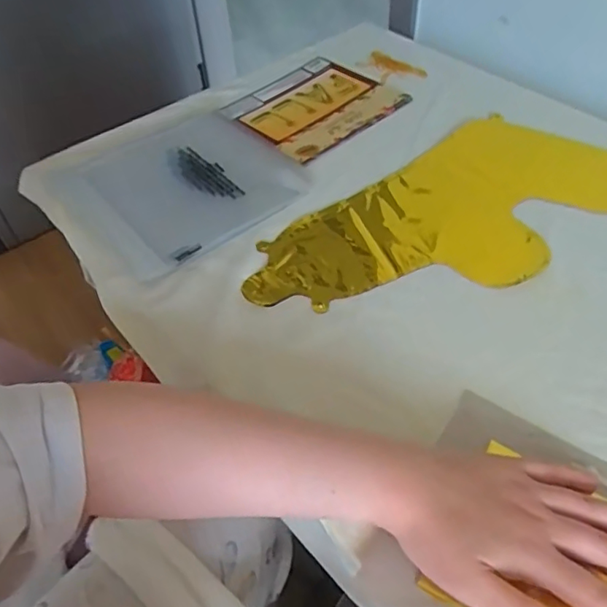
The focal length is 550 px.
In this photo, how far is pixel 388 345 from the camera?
456 mm

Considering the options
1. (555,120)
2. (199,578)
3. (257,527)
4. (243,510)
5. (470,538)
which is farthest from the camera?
(555,120)

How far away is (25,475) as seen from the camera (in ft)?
1.085

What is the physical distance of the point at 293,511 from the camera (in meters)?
0.344

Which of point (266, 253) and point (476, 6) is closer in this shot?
point (266, 253)

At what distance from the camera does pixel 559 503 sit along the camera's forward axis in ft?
1.141

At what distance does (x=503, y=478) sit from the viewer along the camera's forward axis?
353 millimetres

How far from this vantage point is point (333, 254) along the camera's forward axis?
1.765 ft

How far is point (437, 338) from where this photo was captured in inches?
18.17

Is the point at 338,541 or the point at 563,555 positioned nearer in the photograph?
the point at 563,555

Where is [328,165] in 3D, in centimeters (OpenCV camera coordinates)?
(2.8, -15.6, 62.7)

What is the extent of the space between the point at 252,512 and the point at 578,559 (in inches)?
7.73

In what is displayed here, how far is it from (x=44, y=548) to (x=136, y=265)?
255 mm

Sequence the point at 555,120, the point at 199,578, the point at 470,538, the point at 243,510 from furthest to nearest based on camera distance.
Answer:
the point at 555,120 > the point at 199,578 > the point at 243,510 > the point at 470,538

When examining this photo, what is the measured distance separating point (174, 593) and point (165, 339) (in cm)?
22.7

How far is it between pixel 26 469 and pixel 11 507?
2.3cm

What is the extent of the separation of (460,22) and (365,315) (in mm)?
920

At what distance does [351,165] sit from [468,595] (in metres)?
0.454

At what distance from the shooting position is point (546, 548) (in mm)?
324

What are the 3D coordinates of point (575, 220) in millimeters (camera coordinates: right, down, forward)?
(270, -82, 551)

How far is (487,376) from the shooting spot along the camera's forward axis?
437mm

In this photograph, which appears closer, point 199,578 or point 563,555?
point 563,555

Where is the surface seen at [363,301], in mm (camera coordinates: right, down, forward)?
(53, -2, 489)
